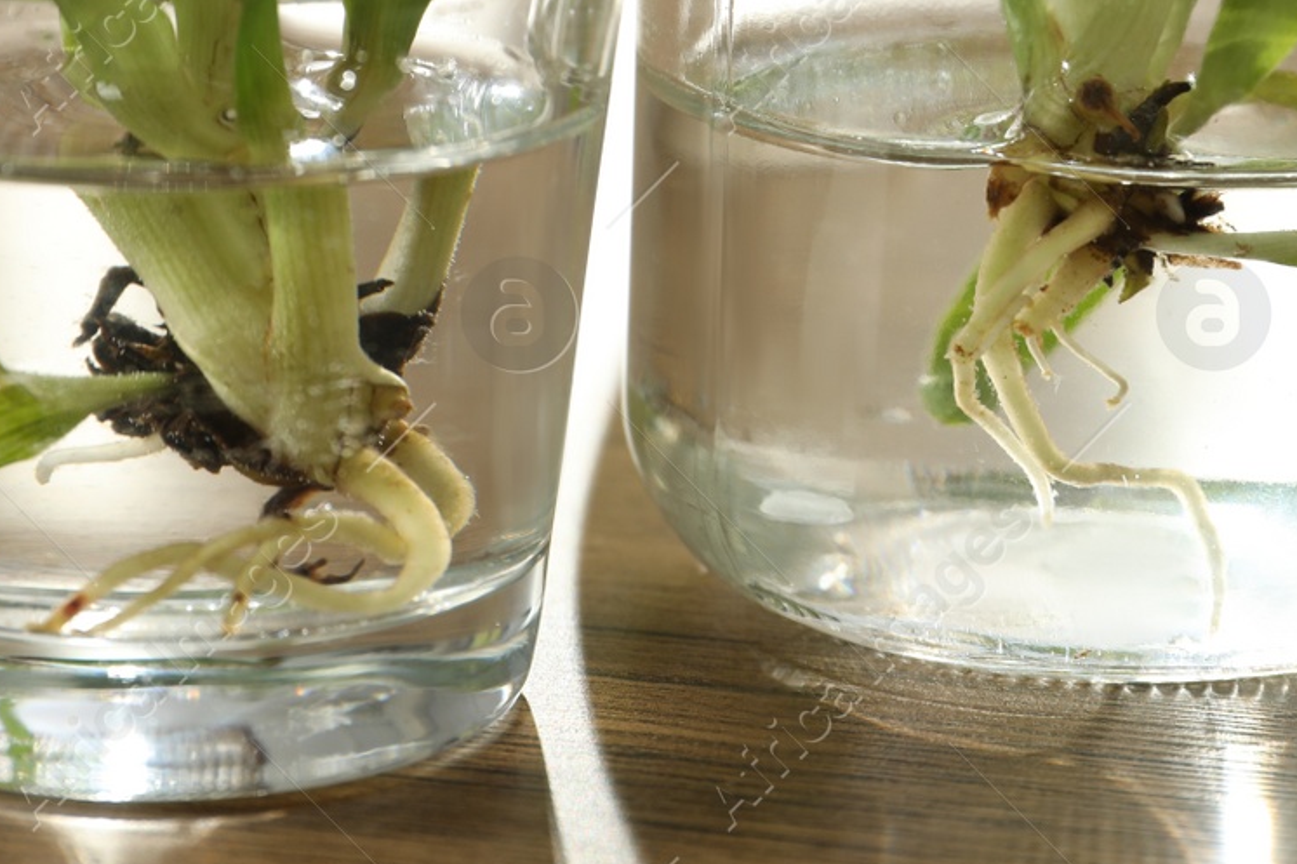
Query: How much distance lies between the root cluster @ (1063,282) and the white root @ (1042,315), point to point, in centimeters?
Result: 0.4 cm.
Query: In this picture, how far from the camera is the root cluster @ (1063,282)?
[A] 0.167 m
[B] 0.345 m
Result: [B] 0.345 m
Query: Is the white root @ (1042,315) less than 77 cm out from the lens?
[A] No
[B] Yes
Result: [B] Yes
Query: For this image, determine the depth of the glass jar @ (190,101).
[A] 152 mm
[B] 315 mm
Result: [B] 315 mm
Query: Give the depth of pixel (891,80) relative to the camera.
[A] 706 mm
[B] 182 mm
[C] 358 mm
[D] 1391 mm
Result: [C] 358 mm
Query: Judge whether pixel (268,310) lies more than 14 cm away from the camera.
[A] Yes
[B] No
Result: [A] Yes
